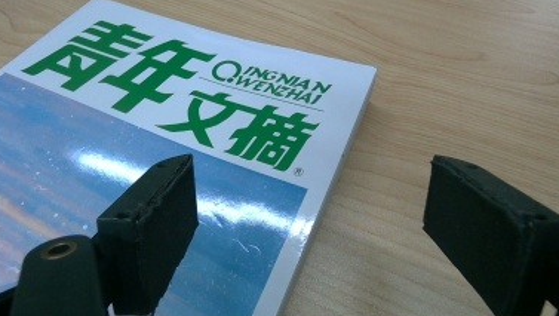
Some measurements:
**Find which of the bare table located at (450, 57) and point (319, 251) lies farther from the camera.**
the bare table located at (450, 57)

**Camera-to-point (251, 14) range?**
approximately 0.219 metres

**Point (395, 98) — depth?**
approximately 0.177 metres

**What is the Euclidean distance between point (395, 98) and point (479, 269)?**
approximately 0.120 metres

